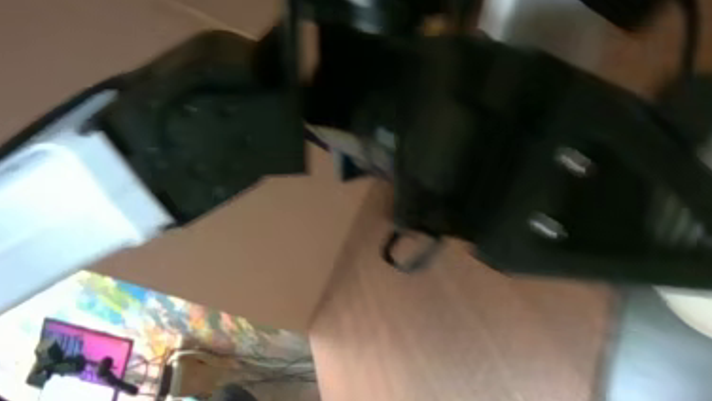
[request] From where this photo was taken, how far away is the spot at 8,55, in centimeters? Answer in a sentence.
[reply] From the lens, the spot at 8,55 is about 79.5 cm away.
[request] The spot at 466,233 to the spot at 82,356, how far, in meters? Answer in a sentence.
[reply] The segment joining the spot at 466,233 and the spot at 82,356 has a length of 2.511 m.
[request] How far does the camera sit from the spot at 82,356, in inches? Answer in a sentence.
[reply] Measured from the camera, the spot at 82,356 is 93.6 in away.
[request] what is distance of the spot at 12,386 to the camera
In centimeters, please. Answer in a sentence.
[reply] The spot at 12,386 has a depth from the camera of 225.0 cm.
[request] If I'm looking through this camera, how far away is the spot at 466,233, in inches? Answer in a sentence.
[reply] The distance from the camera to the spot at 466,233 is 7.6 in.
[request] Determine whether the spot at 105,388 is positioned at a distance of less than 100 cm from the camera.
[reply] No
